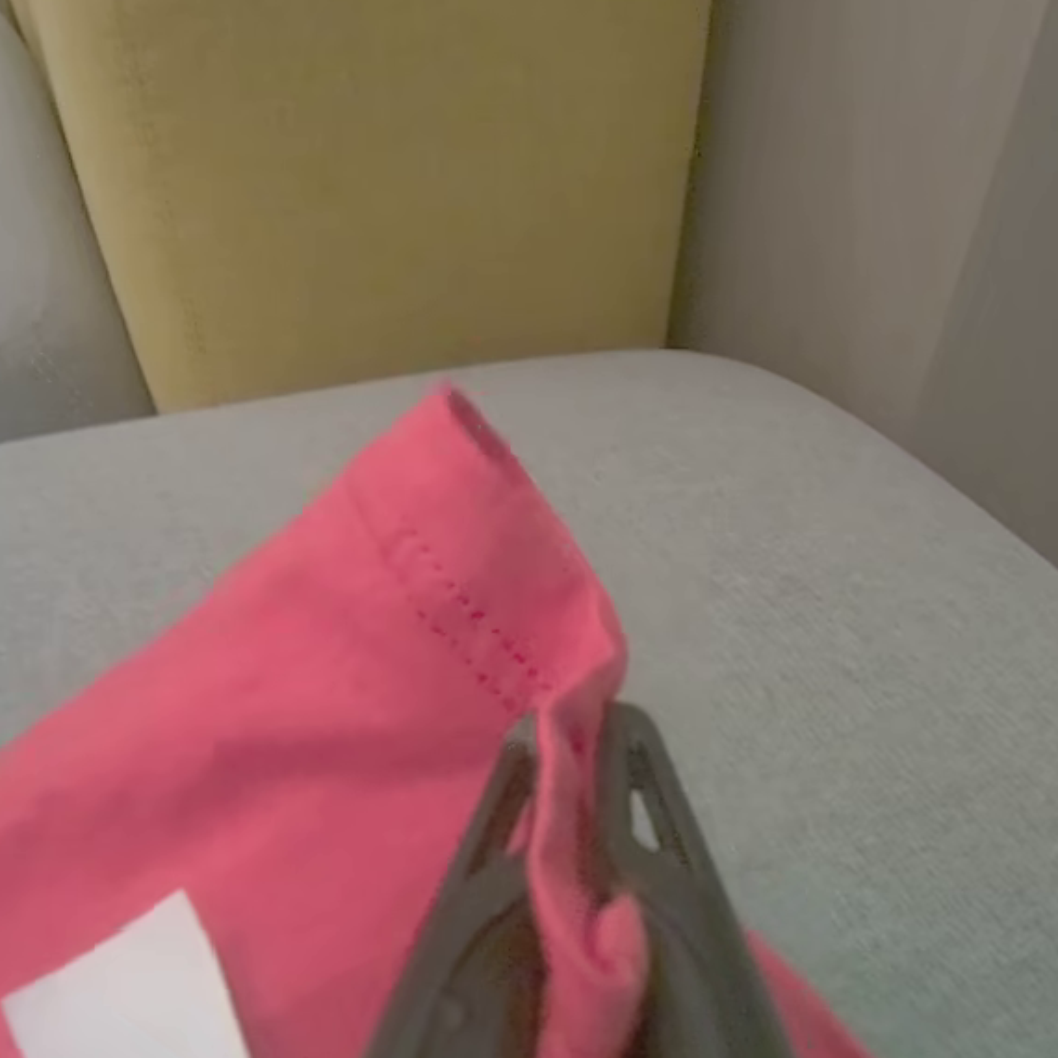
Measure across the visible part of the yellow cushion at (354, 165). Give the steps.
Actual size: about 31.2 cm
Edge pixels: (75, 165), (687, 165)
Size in the image = 687 - 75 = 612 px
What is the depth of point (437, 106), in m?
0.42
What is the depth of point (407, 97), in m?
0.41
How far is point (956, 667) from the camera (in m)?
0.27
